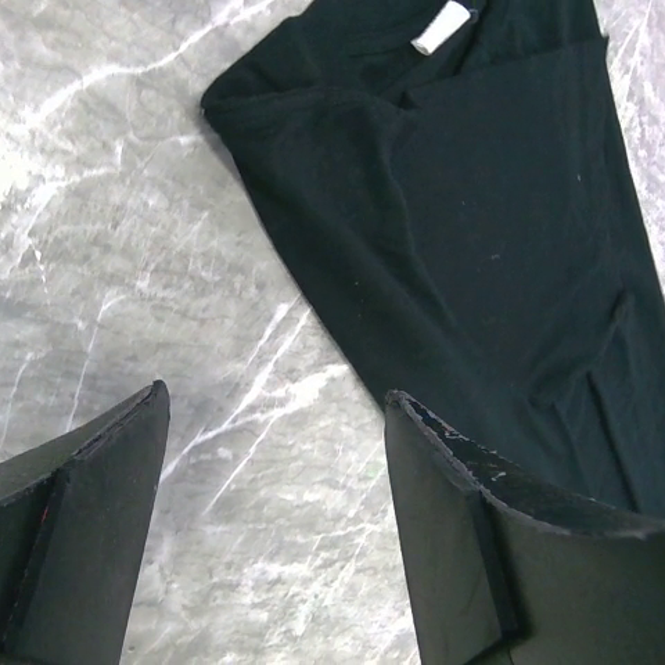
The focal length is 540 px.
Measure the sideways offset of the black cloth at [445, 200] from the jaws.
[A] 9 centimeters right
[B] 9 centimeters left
[A] 9 centimeters right

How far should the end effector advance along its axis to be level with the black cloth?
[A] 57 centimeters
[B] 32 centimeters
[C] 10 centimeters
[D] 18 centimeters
[D] 18 centimeters

